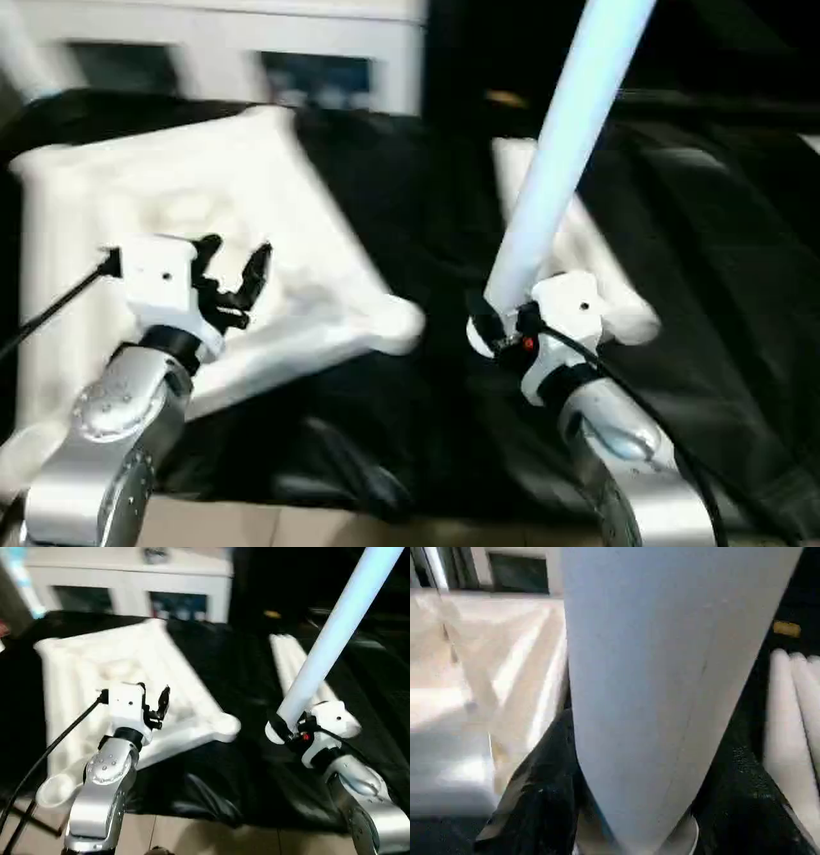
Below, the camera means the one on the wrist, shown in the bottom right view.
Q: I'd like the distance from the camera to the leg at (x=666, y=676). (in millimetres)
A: 48
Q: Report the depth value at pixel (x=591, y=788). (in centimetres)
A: 7
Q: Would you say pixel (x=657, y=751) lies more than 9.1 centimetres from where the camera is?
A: Nope.
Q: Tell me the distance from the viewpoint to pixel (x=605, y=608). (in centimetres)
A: 4
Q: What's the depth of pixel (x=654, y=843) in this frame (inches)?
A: 3
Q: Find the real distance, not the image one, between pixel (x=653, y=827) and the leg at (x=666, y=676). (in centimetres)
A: 5
